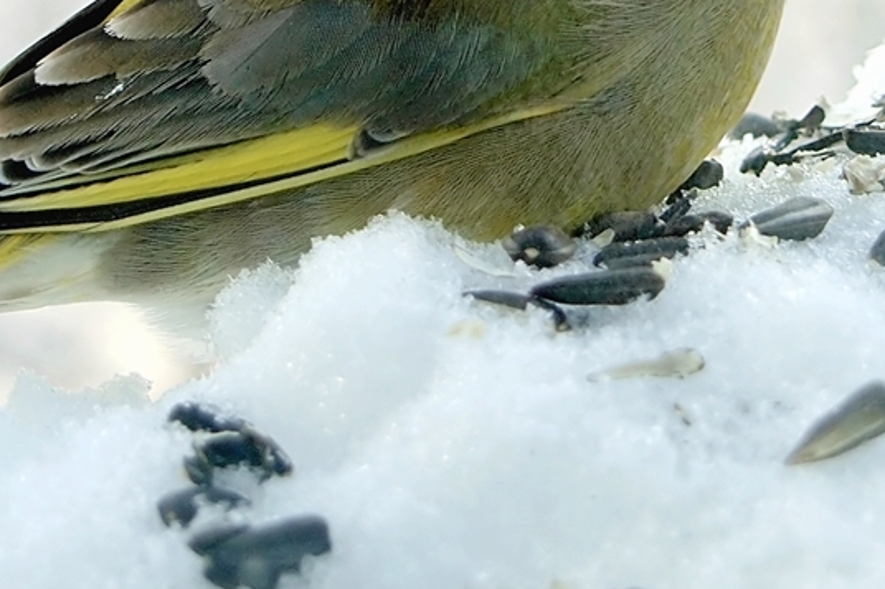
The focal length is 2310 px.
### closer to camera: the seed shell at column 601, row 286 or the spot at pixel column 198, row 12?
the seed shell at column 601, row 286

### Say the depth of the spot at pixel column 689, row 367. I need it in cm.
about 19.0 cm

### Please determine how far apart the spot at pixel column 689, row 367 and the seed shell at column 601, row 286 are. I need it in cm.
about 1.5 cm

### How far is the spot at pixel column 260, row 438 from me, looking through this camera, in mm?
about 187 mm

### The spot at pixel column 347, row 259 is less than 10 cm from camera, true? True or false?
false

